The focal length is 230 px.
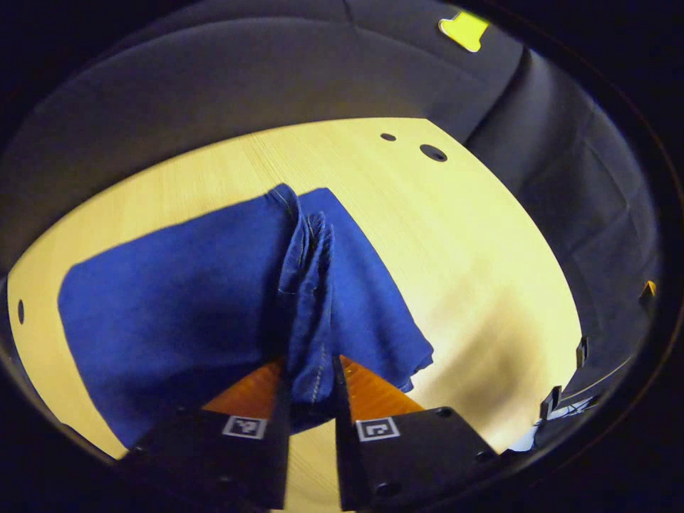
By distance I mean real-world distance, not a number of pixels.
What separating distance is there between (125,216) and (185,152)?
142 mm

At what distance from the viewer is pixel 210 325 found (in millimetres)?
156

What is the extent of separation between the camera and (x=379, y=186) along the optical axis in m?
0.300

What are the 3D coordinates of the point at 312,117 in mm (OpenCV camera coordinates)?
(-42, -267, 316)

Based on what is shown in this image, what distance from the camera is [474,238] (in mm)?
293

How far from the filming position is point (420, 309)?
0.225 m

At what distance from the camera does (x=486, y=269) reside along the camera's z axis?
0.273 m

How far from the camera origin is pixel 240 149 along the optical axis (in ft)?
0.934

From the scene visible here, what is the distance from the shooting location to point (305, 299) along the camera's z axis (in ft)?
0.571

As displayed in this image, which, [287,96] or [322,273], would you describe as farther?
[287,96]

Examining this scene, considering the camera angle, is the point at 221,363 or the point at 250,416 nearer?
the point at 250,416

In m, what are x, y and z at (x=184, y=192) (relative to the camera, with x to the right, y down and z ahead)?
(-0.205, -0.099, 0.237)

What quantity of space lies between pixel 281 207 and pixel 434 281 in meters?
0.195

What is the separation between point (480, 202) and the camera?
0.340 m

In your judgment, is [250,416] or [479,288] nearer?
[250,416]

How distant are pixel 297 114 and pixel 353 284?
307 mm

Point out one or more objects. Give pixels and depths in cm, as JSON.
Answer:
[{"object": "wooden table", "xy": [468, 271], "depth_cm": 26.3}]

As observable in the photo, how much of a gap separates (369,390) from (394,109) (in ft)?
1.678
